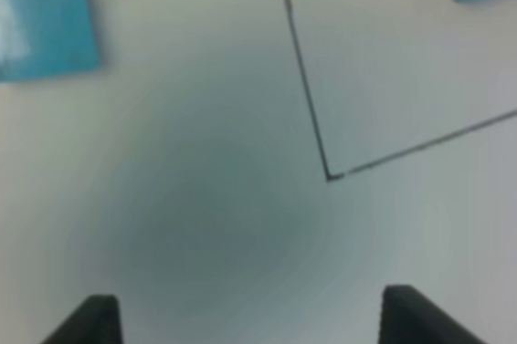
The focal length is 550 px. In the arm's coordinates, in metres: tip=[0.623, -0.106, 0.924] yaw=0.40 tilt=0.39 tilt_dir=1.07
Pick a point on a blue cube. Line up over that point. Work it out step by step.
Blue cube: at (28, 17)
Spot straight below the gripper: (121, 192)
Offset right in the picture: about -0.038 m
Offset up in the picture: about 0.072 m
Picture right, in the arm's axes = (cos(yaw), sin(yaw)) = (cos(0.40), sin(0.40)) = (0.921, 0.389)
Picture up, in the arm's axes = (-sin(yaw), cos(yaw)) = (-0.389, 0.921)
Move = offset right * picture right + offset up * picture up = -0.038 * (0.921, 0.389) + 0.072 * (-0.389, 0.921) = (-0.063, 0.052) m
Goal = tip + move = (0.623, -0.106) + (-0.063, 0.052) = (0.560, -0.054) m
Distance to move = sqrt((-0.063)^2 + 0.052^2) = 0.082 m
Already lined up (within 0.02 m)? 0.082 >= 0.02, so no
